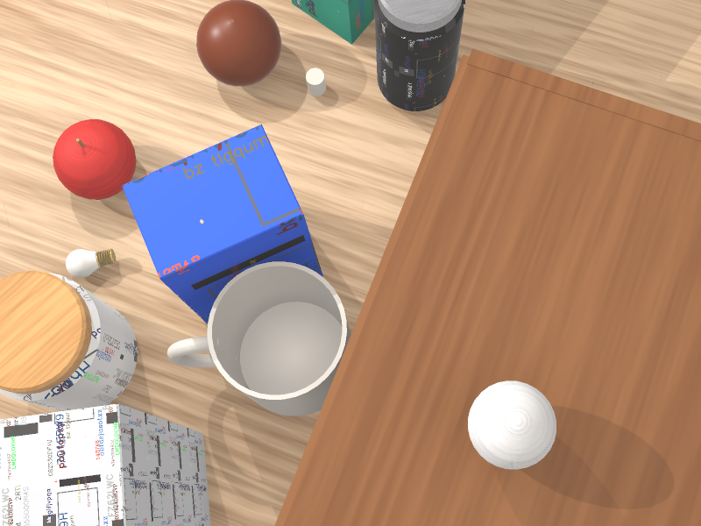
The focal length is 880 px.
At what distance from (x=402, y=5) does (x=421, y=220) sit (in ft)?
0.65

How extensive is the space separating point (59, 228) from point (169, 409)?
0.17m

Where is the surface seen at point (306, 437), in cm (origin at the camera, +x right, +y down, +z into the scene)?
(-3.2, 12.8, 64.6)

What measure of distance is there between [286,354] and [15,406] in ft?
0.68

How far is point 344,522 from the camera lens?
1.356ft

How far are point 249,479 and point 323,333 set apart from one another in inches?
4.70

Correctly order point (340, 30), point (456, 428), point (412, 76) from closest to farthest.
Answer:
point (456, 428) → point (412, 76) → point (340, 30)

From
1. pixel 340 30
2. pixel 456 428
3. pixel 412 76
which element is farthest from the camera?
pixel 340 30

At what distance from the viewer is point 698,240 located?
44.0 centimetres

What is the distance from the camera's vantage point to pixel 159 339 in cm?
67.0

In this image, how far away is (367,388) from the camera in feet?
1.41

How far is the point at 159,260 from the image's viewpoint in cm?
52.7

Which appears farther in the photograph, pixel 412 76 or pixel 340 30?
pixel 340 30

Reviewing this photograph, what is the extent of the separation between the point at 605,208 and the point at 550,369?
88 mm

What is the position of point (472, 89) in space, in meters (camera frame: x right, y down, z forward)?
(0.065, -0.092, 0.468)

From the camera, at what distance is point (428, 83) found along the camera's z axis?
658 millimetres

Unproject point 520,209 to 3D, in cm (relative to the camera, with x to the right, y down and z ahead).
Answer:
(8.6, -2.7, 44.9)

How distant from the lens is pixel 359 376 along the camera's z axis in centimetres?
43.1

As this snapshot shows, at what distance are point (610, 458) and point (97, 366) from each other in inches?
13.29

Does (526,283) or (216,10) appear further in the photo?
(216,10)

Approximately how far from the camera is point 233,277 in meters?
0.58

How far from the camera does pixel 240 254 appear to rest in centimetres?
54.8
